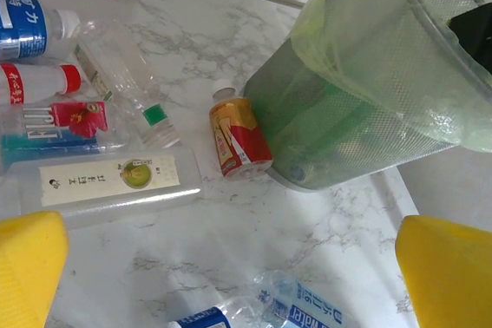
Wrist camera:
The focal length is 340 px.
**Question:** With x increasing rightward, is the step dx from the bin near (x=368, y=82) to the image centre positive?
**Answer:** No

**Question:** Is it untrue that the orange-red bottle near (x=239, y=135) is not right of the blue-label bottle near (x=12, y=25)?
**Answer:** Yes

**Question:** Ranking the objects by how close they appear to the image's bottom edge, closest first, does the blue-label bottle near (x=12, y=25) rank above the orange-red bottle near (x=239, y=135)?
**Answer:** No

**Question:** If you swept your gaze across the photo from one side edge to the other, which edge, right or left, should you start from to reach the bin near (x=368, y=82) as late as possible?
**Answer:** Left

